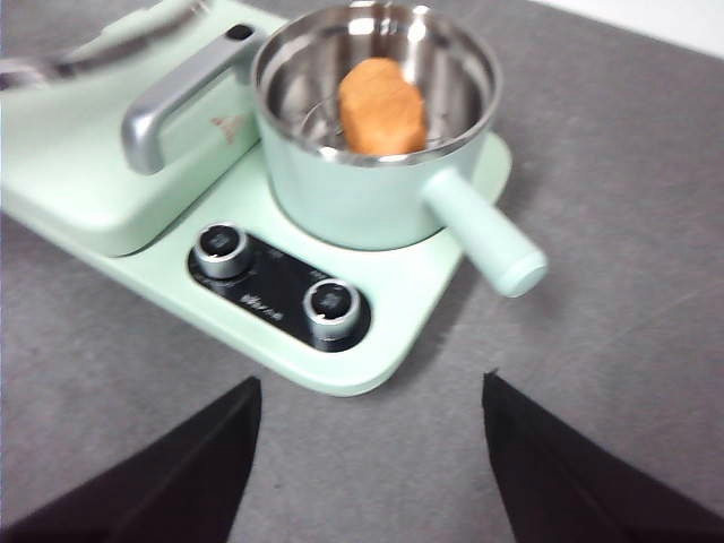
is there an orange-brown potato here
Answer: Yes
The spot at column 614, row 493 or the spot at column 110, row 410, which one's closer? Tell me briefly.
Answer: The spot at column 614, row 493, it seems.
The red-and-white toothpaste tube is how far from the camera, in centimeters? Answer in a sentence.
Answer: The camera can't see the red-and-white toothpaste tube from here.
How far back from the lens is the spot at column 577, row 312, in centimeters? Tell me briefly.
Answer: 39.6 cm from the camera.
